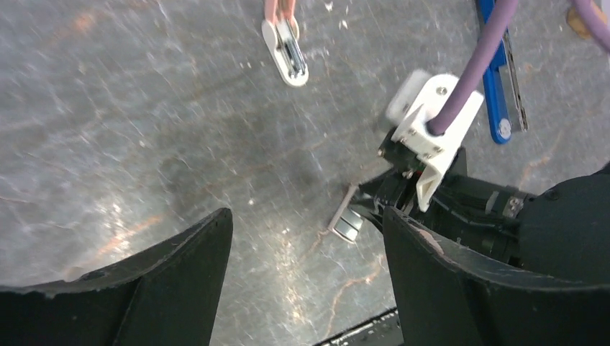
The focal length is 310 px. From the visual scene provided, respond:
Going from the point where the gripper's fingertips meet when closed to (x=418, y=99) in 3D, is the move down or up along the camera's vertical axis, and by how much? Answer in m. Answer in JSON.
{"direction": "up", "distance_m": 0.059}

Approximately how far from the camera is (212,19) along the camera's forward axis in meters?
0.287

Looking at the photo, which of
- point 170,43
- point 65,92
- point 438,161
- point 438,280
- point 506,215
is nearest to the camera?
point 438,280

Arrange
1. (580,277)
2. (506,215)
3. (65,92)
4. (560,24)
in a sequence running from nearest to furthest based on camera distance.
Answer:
(580,277), (506,215), (65,92), (560,24)

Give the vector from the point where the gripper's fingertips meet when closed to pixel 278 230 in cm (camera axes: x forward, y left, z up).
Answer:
(15.8, 3.0, -3.7)

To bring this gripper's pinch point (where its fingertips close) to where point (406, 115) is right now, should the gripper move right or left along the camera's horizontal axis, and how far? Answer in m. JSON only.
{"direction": "right", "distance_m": 0.053}

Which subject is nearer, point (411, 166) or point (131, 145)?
point (411, 166)

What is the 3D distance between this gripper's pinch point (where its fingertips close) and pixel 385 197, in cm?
8.1

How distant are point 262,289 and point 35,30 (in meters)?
0.281

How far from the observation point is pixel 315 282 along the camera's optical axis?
32.2 centimetres

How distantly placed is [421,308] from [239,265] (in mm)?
224

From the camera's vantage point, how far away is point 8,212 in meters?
0.224

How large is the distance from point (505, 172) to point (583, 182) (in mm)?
372

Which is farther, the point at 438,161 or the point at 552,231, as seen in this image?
the point at 438,161

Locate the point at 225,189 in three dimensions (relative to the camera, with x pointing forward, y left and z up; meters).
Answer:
(0.288, 0.078, -0.015)

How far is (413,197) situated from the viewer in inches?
8.05

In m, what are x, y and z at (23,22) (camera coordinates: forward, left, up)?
(0.231, 0.214, 0.113)

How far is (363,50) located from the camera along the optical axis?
35.6cm

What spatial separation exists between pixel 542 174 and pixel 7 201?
647 mm

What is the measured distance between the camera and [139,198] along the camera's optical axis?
25.9 centimetres

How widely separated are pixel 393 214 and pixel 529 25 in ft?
1.771

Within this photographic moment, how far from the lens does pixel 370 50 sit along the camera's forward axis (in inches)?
14.16

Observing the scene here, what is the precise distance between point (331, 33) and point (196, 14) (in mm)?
140

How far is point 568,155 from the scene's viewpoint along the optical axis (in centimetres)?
52.2

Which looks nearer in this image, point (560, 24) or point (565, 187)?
point (565, 187)

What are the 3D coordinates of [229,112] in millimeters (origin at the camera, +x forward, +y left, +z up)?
(291, 76, 57)

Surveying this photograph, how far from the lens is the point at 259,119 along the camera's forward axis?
303 millimetres
